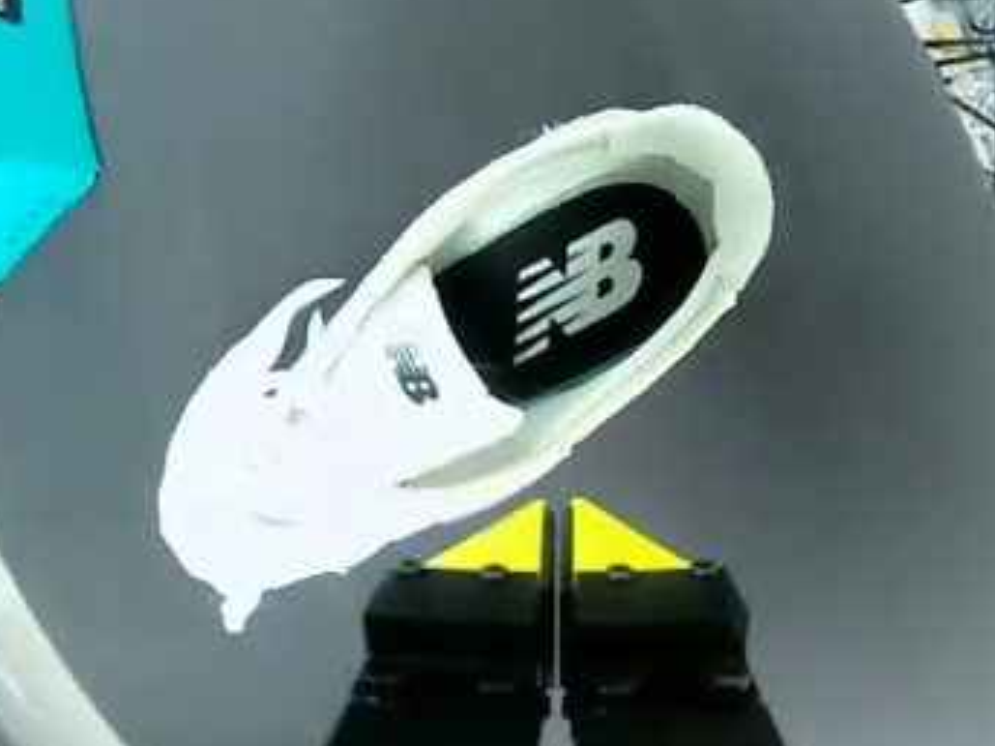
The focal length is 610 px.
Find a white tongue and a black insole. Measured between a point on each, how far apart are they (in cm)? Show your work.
White tongue: at (404, 387), depth ≈ 16.9 cm
Black insole: at (567, 294), depth ≈ 21.5 cm
Difference in the image plane ≈ 5.4 cm
Depth difference = 21.5 - 16.9 = 4.6 cm
Total distance = sqrt(difference in the image plane^2 + depth difference^2) = sqrt(5.4^2 + 4.6^2) = 7.1 cm
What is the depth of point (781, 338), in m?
0.253
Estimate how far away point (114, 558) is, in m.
0.284
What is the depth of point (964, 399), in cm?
24.9
